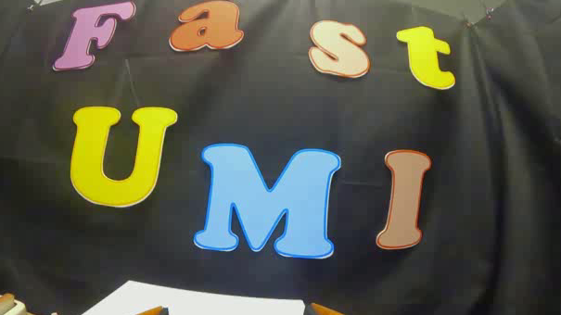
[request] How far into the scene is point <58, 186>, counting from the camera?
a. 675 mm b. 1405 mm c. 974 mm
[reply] a
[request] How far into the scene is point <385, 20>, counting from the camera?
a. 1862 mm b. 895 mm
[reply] b
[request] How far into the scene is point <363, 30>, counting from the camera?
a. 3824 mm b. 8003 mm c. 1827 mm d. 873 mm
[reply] d
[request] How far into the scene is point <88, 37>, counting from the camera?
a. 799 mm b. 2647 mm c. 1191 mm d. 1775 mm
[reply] a
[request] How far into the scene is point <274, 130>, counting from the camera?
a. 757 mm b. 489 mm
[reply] a
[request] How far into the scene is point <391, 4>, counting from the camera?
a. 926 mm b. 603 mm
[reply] a
